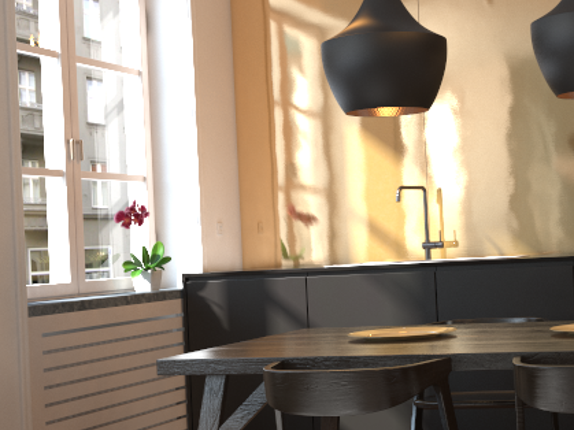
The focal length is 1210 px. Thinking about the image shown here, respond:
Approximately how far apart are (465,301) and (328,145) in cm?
140

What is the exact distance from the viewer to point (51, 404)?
16.5ft

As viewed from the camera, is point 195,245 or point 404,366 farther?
point 195,245

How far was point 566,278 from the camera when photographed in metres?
5.16

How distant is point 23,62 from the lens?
50.9 metres

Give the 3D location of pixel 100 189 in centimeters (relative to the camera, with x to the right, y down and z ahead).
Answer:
(-785, -108, 5285)

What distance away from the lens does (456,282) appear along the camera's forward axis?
17.6ft

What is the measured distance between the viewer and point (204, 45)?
6322 millimetres

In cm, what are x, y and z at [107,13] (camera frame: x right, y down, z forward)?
(-777, -885, 5427)

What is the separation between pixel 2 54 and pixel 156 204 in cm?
161

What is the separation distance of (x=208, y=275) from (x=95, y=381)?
2.86ft

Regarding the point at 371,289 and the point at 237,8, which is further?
the point at 237,8

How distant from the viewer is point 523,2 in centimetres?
596

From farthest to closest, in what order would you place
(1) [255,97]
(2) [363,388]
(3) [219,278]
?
1. (1) [255,97]
2. (3) [219,278]
3. (2) [363,388]

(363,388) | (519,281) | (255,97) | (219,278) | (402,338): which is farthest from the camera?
(255,97)

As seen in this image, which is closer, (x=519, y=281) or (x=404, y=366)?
(x=404, y=366)

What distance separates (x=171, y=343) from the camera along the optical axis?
583cm

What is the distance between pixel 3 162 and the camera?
15.6ft

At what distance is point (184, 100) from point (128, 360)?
1.42m

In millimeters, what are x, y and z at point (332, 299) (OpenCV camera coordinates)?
(211, 389, 5608)

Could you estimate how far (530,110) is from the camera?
5.94m

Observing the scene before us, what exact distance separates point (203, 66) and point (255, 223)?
2.91 ft

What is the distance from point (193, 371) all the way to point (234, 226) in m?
2.99
